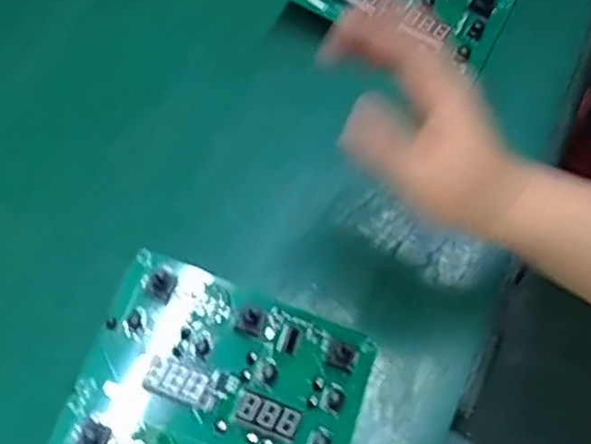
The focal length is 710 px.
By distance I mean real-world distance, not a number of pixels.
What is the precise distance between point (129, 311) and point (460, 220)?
203 mm

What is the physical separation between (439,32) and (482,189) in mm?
213

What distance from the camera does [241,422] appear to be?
413mm

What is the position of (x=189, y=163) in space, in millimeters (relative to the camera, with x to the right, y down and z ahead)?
(-94, -51, 618)

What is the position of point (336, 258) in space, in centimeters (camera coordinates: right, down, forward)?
(3.4, 3.2, 60.7)

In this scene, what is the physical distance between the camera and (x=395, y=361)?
459 mm

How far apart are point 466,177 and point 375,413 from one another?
0.158 m

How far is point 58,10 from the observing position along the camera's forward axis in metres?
0.599

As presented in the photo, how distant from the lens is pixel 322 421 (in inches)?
17.01

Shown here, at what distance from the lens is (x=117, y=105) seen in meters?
0.618

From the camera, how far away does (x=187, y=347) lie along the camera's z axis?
0.432 metres

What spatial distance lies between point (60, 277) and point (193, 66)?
9.39 inches

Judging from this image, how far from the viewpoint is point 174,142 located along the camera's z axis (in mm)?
616

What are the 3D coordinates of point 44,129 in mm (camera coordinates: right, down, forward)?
(-229, -83, 635)

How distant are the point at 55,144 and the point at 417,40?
12.93 inches

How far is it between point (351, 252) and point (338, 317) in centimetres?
6.3

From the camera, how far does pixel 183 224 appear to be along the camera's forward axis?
0.640m

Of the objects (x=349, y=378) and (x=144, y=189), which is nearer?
(x=349, y=378)

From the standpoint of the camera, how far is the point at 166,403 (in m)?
0.418
